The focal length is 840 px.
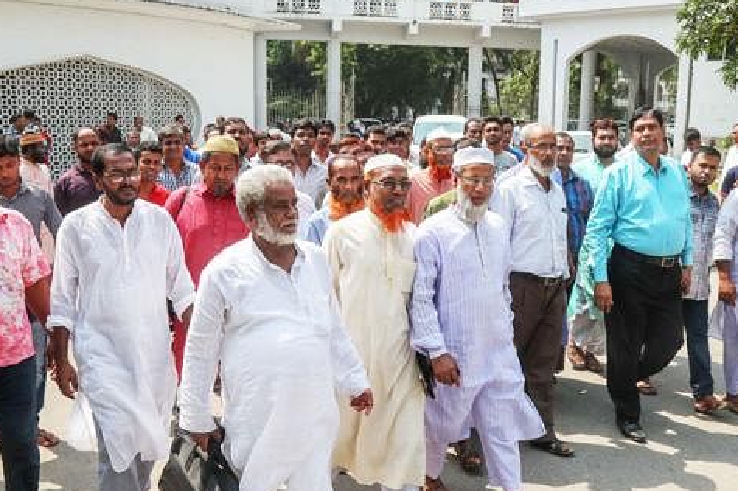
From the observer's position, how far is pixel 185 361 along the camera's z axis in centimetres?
309

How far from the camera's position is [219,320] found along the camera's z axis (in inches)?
118

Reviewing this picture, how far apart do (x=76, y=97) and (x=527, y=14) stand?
16.1 meters

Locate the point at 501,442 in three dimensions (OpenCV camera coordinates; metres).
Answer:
(0.59, 0.88, 3.74)

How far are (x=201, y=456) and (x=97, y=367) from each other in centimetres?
79

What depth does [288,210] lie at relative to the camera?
3.00 meters

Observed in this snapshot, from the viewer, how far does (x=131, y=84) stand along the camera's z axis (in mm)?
16123

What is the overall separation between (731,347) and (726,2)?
623 inches

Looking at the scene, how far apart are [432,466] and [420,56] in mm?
35457

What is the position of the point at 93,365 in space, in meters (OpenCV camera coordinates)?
(-1.14, 0.50, 3.57)

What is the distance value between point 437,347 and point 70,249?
63.1 inches

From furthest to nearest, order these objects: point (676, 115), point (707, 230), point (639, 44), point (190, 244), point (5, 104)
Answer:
point (639, 44) → point (676, 115) → point (5, 104) → point (707, 230) → point (190, 244)

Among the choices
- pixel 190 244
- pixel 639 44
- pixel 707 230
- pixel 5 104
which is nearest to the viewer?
pixel 190 244

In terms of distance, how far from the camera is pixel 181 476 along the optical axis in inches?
121

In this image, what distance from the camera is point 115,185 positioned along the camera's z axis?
11.9 feet

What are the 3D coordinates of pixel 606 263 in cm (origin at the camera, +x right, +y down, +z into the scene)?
(140, 10, 491)

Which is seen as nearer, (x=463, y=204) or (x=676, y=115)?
(x=463, y=204)

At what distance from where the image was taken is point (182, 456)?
3129 millimetres

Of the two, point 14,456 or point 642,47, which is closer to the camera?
point 14,456

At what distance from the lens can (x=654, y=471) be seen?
176 inches

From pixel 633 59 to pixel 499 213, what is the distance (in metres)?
27.2

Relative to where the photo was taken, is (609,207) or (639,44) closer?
(609,207)

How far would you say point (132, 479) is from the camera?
12.1 feet
